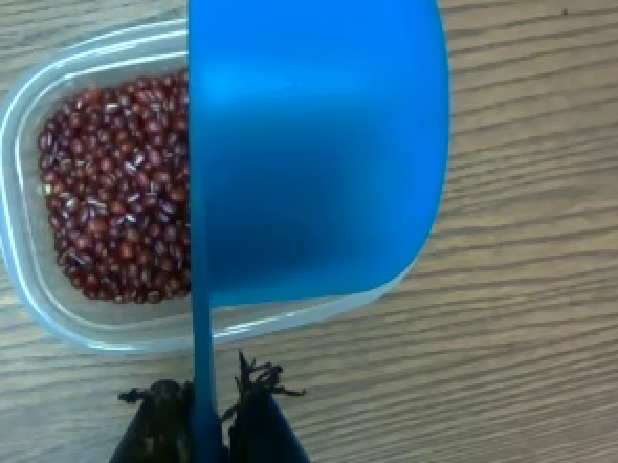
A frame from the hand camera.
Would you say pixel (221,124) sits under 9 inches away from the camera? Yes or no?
yes
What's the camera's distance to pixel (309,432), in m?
I'd say 0.340 metres.
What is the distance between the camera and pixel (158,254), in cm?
27.0 centimetres.
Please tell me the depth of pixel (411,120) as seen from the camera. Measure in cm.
I'd say 11.5 centimetres.
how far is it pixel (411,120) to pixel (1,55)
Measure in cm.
That's roughly 24.6 centimetres.
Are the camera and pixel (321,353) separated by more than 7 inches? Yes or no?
yes
